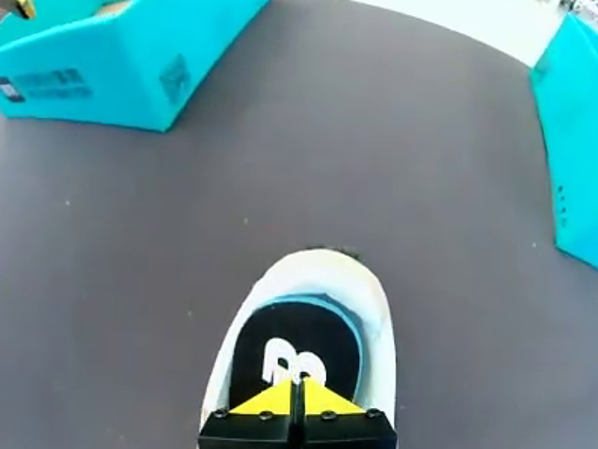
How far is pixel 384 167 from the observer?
0.275m

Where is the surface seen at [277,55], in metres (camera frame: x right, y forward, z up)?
(-0.025, 0.337, 0.200)

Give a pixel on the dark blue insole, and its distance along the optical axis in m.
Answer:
[302,339], 0.122 m

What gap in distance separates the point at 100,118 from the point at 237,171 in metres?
0.183

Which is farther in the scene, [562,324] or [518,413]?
[562,324]

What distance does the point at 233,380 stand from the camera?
0.417 feet

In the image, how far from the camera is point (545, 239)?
0.251m

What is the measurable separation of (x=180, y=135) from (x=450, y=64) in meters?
0.339

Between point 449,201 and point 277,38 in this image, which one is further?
point 277,38

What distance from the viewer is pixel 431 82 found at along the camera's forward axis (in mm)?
326

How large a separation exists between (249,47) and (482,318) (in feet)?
1.245

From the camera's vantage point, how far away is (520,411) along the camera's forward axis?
0.189 m

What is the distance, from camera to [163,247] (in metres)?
0.245

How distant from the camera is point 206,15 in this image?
0.269 meters

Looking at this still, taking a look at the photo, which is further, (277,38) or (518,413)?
(277,38)

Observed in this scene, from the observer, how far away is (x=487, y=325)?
220 mm

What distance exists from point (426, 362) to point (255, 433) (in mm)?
185

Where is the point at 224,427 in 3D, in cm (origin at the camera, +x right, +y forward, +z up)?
(-2.0, 7.0, -5.3)
